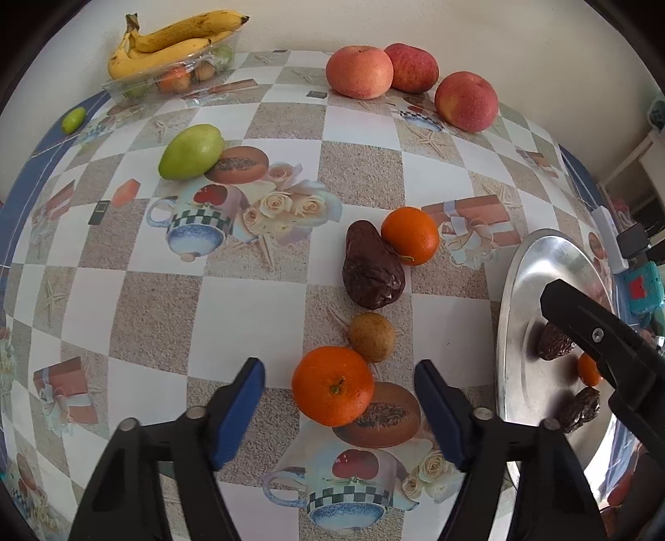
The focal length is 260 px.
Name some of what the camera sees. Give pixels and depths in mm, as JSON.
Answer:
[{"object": "mandarin", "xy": [333, 385], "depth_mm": 108}, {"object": "table", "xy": [258, 308], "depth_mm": 146}, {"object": "small brown fruit", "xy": [371, 336], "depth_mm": 126}, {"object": "dark wrinkled date", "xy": [372, 271], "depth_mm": 131}, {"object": "green fruit", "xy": [191, 152], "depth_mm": 139}]

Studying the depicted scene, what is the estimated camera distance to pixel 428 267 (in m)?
0.170

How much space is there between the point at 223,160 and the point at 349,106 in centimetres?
13.9

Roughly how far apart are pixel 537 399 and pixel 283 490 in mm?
205

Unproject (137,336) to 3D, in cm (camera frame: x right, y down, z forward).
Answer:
(-12.9, 2.8, 12.6)

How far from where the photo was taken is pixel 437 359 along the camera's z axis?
0.152 metres

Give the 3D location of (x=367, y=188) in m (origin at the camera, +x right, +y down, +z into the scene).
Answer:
(0.023, -0.079, 0.181)

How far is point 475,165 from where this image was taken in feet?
0.675

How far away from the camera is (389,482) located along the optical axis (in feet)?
0.399

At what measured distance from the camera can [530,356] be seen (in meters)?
0.162

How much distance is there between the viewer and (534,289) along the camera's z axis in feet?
0.587

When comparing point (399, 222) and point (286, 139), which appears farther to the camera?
point (286, 139)

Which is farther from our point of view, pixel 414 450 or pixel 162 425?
pixel 414 450

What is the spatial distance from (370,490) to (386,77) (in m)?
0.351

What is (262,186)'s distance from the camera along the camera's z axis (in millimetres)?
171

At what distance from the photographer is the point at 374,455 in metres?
0.127

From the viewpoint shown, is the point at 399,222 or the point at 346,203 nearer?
the point at 399,222

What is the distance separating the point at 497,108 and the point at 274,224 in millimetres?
288
